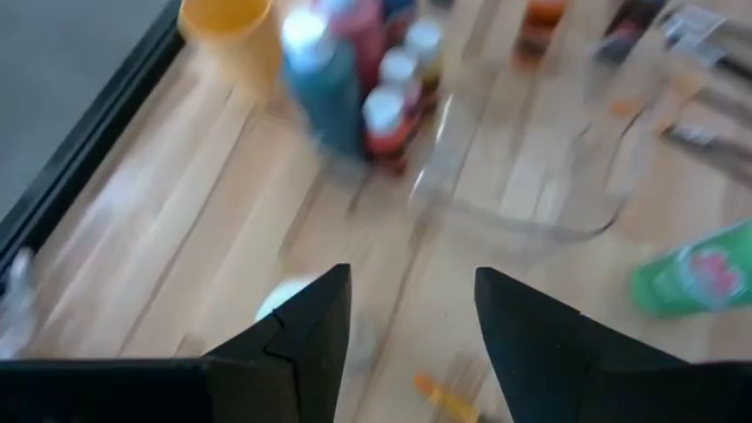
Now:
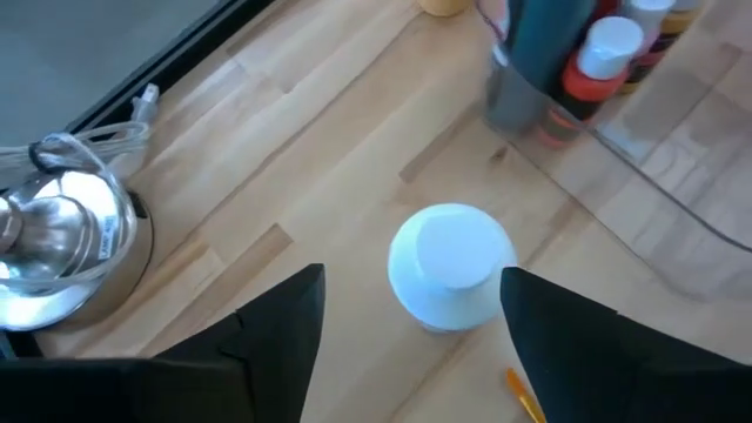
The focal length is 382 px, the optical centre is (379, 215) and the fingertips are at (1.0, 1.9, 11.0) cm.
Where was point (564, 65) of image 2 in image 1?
[364, 132]
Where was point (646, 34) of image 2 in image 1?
[406, 93]
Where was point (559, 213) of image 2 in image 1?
[414, 235]
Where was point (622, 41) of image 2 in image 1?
[389, 107]
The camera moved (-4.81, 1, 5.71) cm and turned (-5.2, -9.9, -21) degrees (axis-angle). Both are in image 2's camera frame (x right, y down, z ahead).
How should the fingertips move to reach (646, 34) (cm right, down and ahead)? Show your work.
Match in image 1: (406, 93)
Lens distortion: small
With the camera's turn undone = (406, 93) rotated by (5.2, 9.9, 21) degrees = (527, 81)
Disparity in x = 527 - 646 = -119 px
Pixels from centre = 527 - 379 = 148 px
Depth = (focal length * move right - pixels from centre * move ahead) / disparity = (382 * (-4.81) - 148 * 5.71) / (-119) = (-1837.42 - 845.08) / (-119) = -2682.5 / (-119) = 22.5 cm
Right of the camera ~ 16.0 cm
Down from the camera ~ -10.8 cm
From the fingertips = (right, down, depth) - fingertips = (16.0, -10.8, 22.5) - (1.0, 1.9, 11.0) = (15.0, -12.7, 11.5) cm
Between the fingers? no
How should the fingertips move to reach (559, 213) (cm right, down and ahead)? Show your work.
Match in image 1: (414, 235)
Lens distortion: small
With the camera's turn undone = (414, 235) rotated by (5.2, 9.9, 21) degrees = (477, 225)
Disparity in x = 477 - 559 = -82 px
Pixels from centre = 477 - 379 = 98 px
Depth = (focal length * move right - pixels from centre * move ahead) / disparity = (382 * (-4.81) - 98 * 5.71) / (-82) = (-1837.42 - 559.58) / (-82) = -2397 / (-82) = 29.2 cm
Right of the camera ~ 14.0 cm
Down from the camera ~ -0.1 cm
From the fingertips = (right, down, depth) - fingertips = (14.0, -0.1, 29.2) - (1.0, 1.9, 11.0) = (13.0, -2.0, 18.2) cm
Between the fingers? no
